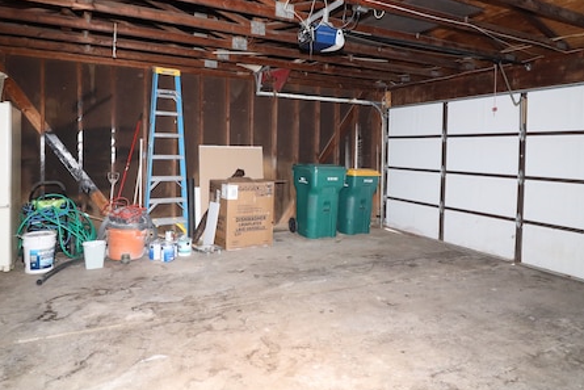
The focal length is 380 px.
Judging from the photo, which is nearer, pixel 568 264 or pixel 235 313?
pixel 235 313

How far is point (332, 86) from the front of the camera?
228 inches

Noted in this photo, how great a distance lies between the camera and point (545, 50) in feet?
12.7

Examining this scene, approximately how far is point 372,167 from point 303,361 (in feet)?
15.2

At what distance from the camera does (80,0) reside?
2.67 metres

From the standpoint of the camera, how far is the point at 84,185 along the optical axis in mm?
4544

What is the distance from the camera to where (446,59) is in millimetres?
4276

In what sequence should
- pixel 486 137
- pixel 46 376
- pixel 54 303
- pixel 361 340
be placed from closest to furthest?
1. pixel 46 376
2. pixel 361 340
3. pixel 54 303
4. pixel 486 137

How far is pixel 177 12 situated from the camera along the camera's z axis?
3085mm

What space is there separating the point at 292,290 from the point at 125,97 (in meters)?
3.28

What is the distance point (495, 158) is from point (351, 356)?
11.3 ft

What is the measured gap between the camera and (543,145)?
159 inches

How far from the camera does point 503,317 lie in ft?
9.26

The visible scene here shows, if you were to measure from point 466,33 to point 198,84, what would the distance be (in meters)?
3.37

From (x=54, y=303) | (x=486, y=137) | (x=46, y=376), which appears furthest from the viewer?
(x=486, y=137)

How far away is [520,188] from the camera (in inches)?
169

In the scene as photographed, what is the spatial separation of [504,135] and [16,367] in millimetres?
4911

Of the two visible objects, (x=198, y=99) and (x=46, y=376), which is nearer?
(x=46, y=376)

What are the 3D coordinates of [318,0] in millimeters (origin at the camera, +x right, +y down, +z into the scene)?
(205, -1538, 2877)

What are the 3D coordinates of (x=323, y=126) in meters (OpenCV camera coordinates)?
(0.50, -1.10, 5.95)

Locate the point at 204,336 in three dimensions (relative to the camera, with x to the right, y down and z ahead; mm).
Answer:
(-547, 870, 2379)

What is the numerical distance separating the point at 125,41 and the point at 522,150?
4.45m

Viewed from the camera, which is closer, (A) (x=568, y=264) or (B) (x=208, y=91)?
(A) (x=568, y=264)
